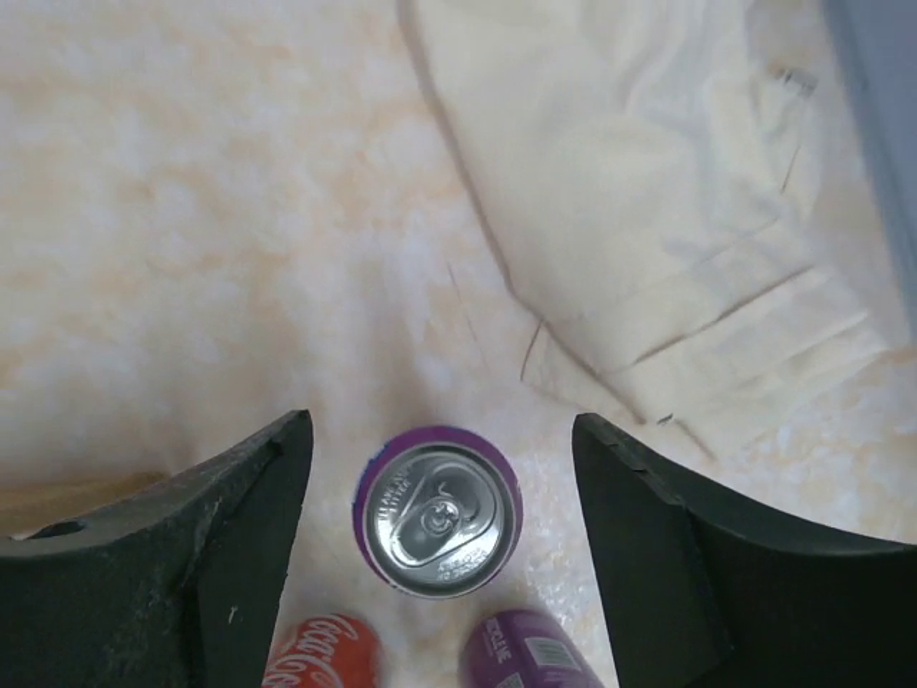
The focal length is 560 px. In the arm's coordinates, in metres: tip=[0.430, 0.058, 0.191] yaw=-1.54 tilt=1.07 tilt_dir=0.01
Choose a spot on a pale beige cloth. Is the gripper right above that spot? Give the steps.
Pale beige cloth: at (674, 215)
Going straight down, the gripper lands at: (438, 435)
Gap right in the image ≈ 0.126 m
Gap up in the image ≈ 0.119 m
Image right, in the arm's axes = (cos(yaw), sin(yaw)) = (cos(-1.54), sin(-1.54)) = (0.031, -1.000)
Image up, in the arm's axes = (-sin(yaw), cos(yaw)) = (1.000, 0.031)
Move = gap right × image right + gap up × image up = 0.126 × (0.031, -1.000) + 0.119 × (1.000, 0.031) = (0.123, -0.122) m
Target = tip + move = (0.430, 0.058) + (0.123, -0.122) = (0.553, -0.064) m
Distance to move = √(0.123² + (-0.122)²) = 0.173 m
Lined up (within 0.02 m)? 0.173 ≥ 0.02, so no
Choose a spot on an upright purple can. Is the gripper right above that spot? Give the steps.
Upright purple can: at (440, 518)
Going straight down, the gripper lands at: (438, 435)
Gap right in the image ≈ 0.001 m
Gap up in the image ≈ -0.029 m
Image right, in the arm's axes = (cos(yaw), sin(yaw)) = (cos(-1.54), sin(-1.54)) = (0.031, -1.000)
Image up, in the arm's axes = (-sin(yaw), cos(yaw)) = (1.000, 0.031)
Move = gap right × image right + gap up × image up = 0.001 × (0.031, -1.000) + (-0.029) × (1.000, 0.031) = (-0.029, -0.002) m
Target = tip + move = (0.430, 0.058) + (-0.029, -0.002) = (0.401, 0.056) m
Distance to move = √((-0.029)² + (-0.002)²) = 0.029 m
Lined up (within 0.02 m)? 0.029 ≥ 0.02, so no
